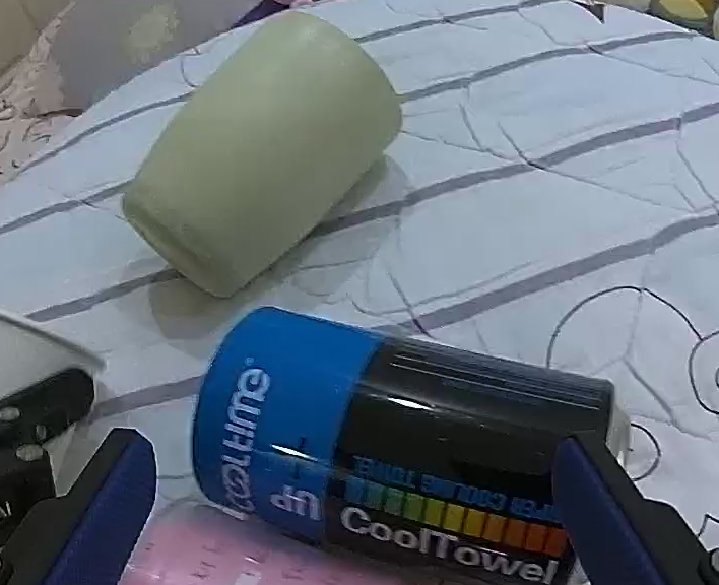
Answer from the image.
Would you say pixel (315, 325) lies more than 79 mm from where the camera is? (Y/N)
Y
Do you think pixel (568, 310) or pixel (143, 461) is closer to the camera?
Should be pixel (143, 461).
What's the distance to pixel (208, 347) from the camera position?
Estimated at 241 mm.
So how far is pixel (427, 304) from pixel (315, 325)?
Somewhere around 71 mm.
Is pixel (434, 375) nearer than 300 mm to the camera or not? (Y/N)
Y
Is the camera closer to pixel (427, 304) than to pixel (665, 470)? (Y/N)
N
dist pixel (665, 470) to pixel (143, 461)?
About 159 mm apart.
